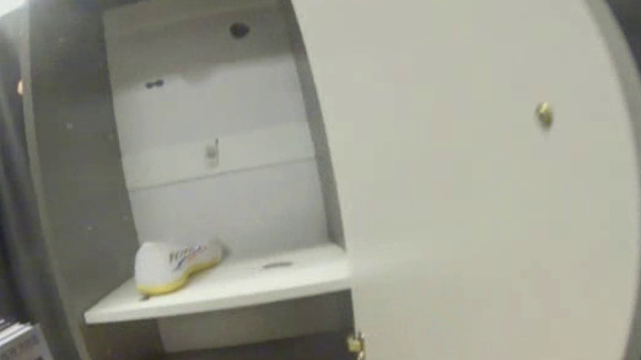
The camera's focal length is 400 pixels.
Of the two, point (x=305, y=340) and point (x=58, y=136), the farther is point (x=305, y=340).
The estimated distance from point (x=305, y=340) to point (x=366, y=194) is 0.46 meters.
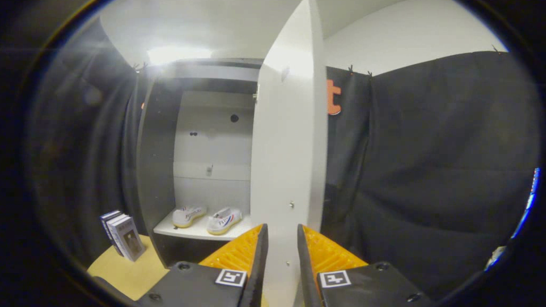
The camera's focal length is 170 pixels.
Of the two, the door at (x=289, y=160) and the smooth matt shelf at (x=180, y=231), the farther is the smooth matt shelf.
The estimated distance from the door at (x=289, y=160) to the shoes at (x=221, y=224) is 0.45 meters.
